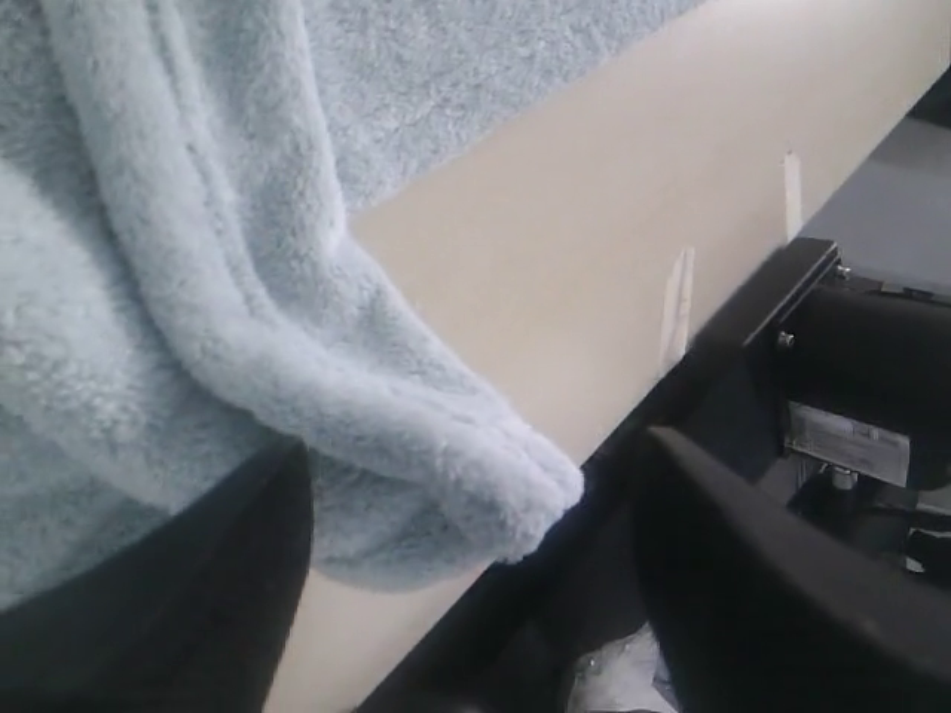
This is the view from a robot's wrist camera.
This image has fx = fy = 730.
Question: To close the horizontal gap between the printed label at 847,440 and the gripper by moving only the gripper, should it be shifted left or right?
Answer: Right.

Question: Hit the black equipment box at 875,364 sideways toward the farthest side edge of the frame. Which way is that, right or left?
Answer: Left.

